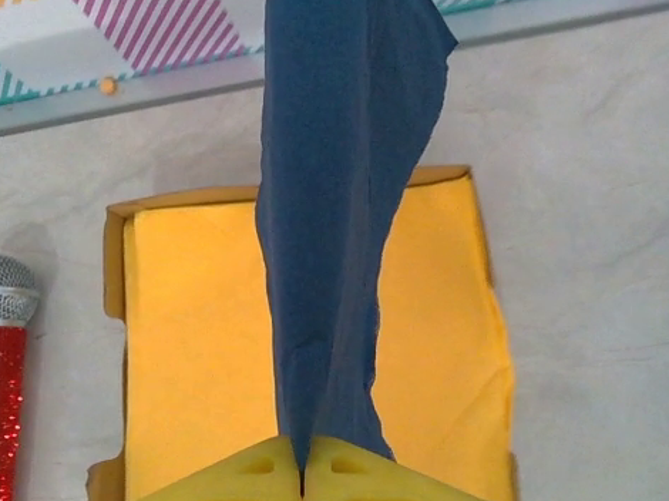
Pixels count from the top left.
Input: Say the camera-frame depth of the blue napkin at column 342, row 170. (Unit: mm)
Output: About 94mm.
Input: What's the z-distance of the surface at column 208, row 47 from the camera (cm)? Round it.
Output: About 40cm.
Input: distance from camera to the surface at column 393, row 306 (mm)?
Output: About 303mm.
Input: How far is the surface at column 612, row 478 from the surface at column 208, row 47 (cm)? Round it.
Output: About 37cm.
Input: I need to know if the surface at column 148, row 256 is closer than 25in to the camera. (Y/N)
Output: Y.
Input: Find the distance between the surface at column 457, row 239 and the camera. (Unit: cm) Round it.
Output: About 30cm.
